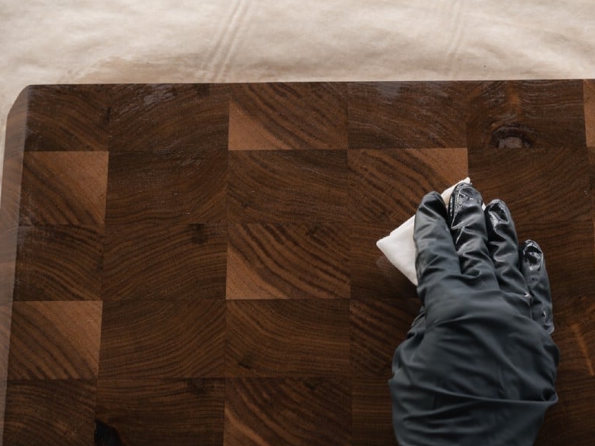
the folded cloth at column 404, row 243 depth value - 0.50 m
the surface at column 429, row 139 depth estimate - 0.53 m
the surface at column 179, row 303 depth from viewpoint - 0.51 m
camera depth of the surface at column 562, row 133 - 0.53 m
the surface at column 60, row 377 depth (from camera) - 0.51 m
